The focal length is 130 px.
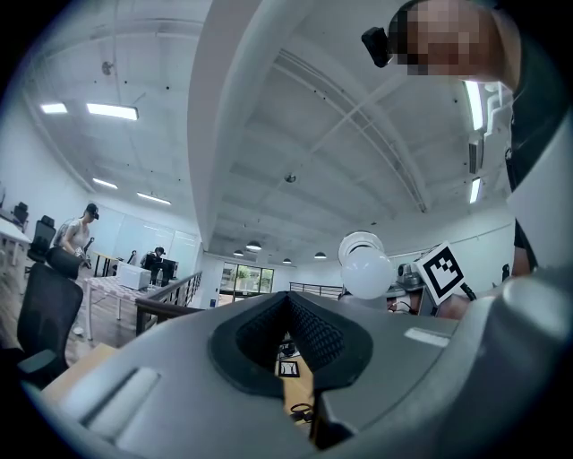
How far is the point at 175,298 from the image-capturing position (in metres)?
1.43

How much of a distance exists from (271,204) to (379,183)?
3.37 meters

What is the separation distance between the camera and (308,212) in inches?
195.94

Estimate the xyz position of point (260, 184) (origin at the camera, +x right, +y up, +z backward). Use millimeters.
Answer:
(-713, 1215, -3660)

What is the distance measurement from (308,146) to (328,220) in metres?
3.46

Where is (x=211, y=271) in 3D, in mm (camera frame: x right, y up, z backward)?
(-4077, -2393, -6659)

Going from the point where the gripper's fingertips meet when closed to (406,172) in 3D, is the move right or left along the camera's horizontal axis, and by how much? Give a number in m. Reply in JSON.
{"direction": "right", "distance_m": 2.445}

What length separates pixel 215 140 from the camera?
881 mm

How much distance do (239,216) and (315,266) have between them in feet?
15.84

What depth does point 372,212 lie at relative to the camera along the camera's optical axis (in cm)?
444.6

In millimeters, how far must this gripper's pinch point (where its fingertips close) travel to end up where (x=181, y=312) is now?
926

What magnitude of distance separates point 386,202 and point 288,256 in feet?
18.37

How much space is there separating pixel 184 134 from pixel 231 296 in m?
7.48

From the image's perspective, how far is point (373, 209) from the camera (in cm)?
421.0

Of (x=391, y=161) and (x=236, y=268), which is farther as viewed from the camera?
(x=236, y=268)

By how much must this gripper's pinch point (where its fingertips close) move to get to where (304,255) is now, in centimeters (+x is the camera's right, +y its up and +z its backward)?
(102.2, -149.0, -730.3)

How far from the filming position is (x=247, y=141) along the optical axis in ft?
7.78

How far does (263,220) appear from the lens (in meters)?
5.67

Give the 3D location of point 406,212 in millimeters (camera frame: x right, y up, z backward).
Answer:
(4447, 537, -4008)

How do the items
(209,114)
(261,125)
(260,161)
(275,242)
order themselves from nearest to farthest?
(209,114) → (261,125) → (260,161) → (275,242)

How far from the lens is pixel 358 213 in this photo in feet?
15.28

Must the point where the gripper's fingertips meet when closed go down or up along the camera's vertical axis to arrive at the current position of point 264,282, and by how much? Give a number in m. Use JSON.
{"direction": "down", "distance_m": 3.022}

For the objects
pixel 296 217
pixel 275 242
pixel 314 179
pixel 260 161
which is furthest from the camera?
pixel 275 242

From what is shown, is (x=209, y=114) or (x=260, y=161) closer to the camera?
(x=209, y=114)

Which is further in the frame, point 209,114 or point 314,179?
point 314,179

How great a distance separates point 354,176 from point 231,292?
7654 millimetres

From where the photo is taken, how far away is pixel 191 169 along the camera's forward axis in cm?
112.6
